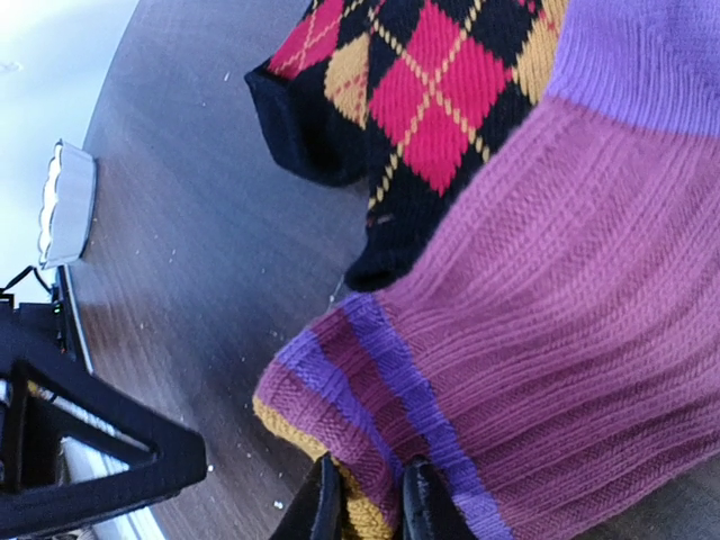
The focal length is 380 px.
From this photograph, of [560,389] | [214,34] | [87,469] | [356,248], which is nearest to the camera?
[560,389]

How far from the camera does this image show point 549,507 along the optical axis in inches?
2.69

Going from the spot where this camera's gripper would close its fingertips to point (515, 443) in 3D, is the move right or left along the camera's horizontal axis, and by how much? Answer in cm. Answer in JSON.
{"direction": "right", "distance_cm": 3.2}

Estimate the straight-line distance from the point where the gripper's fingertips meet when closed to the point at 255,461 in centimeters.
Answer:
6.7

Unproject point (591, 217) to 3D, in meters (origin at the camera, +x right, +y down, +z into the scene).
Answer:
(0.043, -0.009, 0.063)

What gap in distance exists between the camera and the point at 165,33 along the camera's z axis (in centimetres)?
24.1

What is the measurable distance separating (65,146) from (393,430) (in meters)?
0.402

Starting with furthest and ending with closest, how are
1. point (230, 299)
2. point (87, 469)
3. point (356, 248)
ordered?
1. point (87, 469)
2. point (230, 299)
3. point (356, 248)

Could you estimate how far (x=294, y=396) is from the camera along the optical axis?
81 millimetres

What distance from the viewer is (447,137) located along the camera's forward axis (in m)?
0.085

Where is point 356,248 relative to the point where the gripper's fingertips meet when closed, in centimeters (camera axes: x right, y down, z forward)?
(-0.4, -6.0, 1.9)

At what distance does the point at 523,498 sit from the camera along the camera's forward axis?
0.235 ft

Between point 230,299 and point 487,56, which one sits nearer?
point 487,56

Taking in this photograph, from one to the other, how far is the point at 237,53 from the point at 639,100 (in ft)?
0.577

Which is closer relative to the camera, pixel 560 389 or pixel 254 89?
pixel 560 389

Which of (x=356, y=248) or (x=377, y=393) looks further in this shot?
(x=356, y=248)

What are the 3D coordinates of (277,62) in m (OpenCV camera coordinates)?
(-0.034, -0.080, 0.131)

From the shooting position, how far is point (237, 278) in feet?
0.476

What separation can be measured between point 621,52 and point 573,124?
2.0 cm

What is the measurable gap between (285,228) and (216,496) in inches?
5.32

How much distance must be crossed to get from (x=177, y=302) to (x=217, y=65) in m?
0.126

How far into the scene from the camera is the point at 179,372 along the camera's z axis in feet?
0.572

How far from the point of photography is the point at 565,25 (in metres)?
0.063

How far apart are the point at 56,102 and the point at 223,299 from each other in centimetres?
48.8

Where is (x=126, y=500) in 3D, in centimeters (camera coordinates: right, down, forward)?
(-6.3, 6.1, 7.4)

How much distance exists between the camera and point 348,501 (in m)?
0.074

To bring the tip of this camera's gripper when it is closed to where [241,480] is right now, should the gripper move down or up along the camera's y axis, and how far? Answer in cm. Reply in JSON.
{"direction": "down", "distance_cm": 3.8}
